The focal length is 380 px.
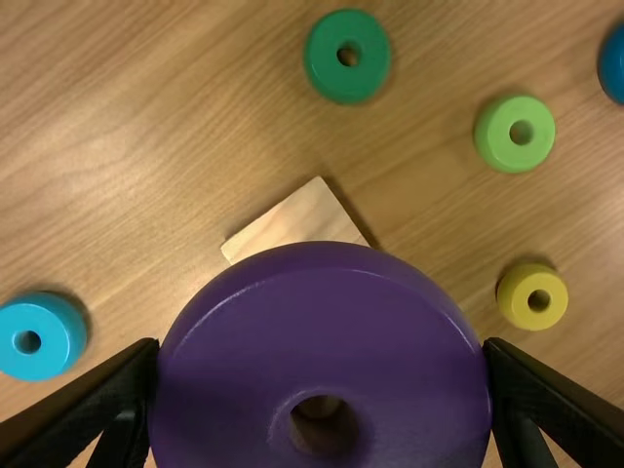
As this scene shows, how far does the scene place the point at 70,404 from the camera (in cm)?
6.0

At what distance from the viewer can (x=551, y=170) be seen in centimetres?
28.2

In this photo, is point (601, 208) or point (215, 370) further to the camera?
point (601, 208)

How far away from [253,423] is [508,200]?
26.5cm

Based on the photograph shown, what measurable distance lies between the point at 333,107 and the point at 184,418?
23.1 centimetres

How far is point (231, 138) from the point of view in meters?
0.266

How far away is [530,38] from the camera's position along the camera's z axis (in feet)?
0.880

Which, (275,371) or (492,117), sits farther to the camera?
(492,117)

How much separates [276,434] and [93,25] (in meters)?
0.285

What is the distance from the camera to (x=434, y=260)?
286 mm

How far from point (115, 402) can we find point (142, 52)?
0.256 metres

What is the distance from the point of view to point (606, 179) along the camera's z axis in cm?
28.5

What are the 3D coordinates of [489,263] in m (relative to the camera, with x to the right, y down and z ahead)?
(0.133, 0.024, 0.289)

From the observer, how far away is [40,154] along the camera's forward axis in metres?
0.260

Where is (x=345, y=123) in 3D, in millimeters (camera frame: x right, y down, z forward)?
(21, -77, 269)

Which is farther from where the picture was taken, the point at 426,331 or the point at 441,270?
the point at 441,270

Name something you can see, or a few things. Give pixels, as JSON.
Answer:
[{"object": "purple ring", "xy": [322, 292]}]

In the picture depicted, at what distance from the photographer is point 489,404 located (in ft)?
0.260
